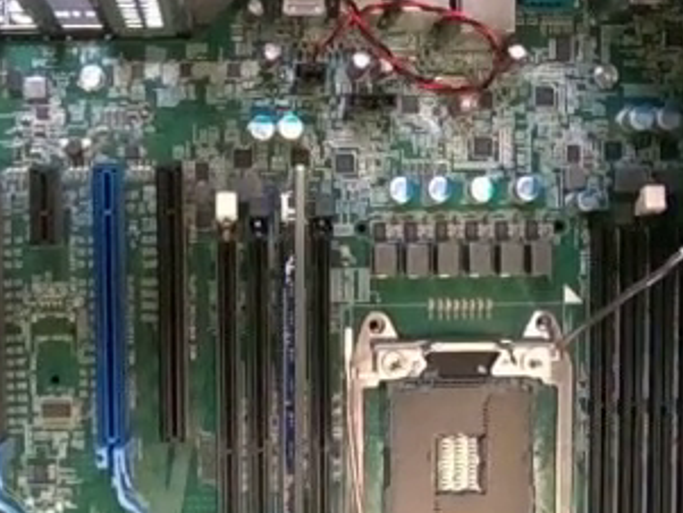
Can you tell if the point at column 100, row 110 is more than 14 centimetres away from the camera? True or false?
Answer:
True.
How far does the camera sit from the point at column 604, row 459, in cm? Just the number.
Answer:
31.2
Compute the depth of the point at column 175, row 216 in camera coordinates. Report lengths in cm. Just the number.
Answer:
28.8
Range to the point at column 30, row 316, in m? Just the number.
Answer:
0.287
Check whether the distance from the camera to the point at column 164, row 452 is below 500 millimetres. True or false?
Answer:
True.
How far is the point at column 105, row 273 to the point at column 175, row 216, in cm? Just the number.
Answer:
2.9
